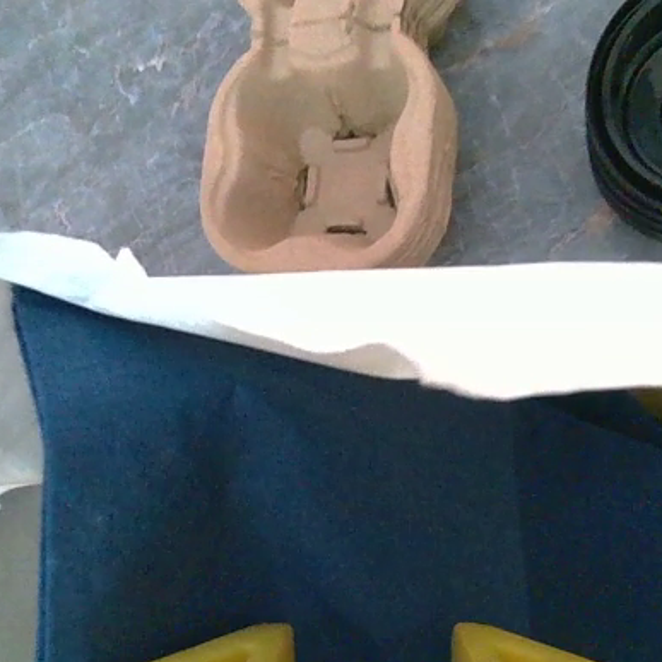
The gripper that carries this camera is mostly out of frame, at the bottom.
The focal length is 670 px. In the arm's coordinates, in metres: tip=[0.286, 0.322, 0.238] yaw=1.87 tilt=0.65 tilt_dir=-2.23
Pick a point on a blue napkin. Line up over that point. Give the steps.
Blue napkin: at (331, 496)
Going straight down, the gripper lands at: (410, 631)
Gap right in the image ≈ -0.009 m
Gap up in the image ≈ 0.023 m
Image right, in the arm's axes = (cos(yaw), sin(yaw)) = (cos(1.87), sin(1.87)) = (-0.295, 0.956)
Image up, in the arm's axes = (-sin(yaw), cos(yaw)) = (-0.956, -0.295)
Move = gap right × image right + gap up × image up = -0.009 × (-0.295, 0.956) + 0.023 × (-0.956, -0.295) = (-0.019, -0.015) m
Goal = tip + move = (0.286, 0.322) + (-0.019, -0.015) = (0.267, 0.307) m
Length of the move = √((-0.019)² + (-0.015)²) = 0.024 m
Already lined up (within 0.02 m)? 0.024 ≥ 0.02, so no
